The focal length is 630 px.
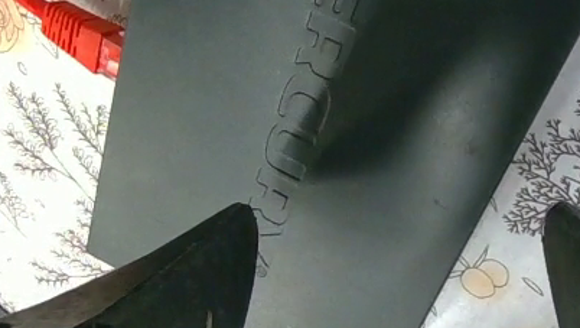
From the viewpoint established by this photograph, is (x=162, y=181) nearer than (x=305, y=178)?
No

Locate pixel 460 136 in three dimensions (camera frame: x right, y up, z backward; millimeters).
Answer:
(38, 6, -136)

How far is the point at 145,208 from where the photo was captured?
18.6 cm

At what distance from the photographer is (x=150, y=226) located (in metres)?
0.188

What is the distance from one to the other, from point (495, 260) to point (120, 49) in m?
0.120

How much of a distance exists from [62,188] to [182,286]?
5.62 inches

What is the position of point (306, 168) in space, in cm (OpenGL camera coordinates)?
(0.5, -0.1, -15.7)

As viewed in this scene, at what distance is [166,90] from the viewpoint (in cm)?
16.6

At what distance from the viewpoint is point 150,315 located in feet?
0.311

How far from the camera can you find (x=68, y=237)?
24.5 centimetres

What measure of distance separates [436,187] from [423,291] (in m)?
0.030

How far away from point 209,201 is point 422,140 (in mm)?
63

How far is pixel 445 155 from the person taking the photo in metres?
0.139

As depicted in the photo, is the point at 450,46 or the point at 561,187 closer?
the point at 450,46

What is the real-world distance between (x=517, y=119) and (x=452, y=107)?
14 millimetres

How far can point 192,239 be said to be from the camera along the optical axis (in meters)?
0.123

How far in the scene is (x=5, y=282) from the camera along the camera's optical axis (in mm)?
271

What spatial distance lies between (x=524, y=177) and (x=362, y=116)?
0.164ft

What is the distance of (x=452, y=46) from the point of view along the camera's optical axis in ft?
0.422

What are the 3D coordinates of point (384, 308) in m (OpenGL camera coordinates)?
(0.025, -0.038, -0.165)

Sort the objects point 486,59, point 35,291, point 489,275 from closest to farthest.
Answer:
point 486,59 → point 489,275 → point 35,291

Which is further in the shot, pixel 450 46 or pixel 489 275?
pixel 489 275

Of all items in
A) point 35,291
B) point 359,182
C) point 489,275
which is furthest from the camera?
point 35,291
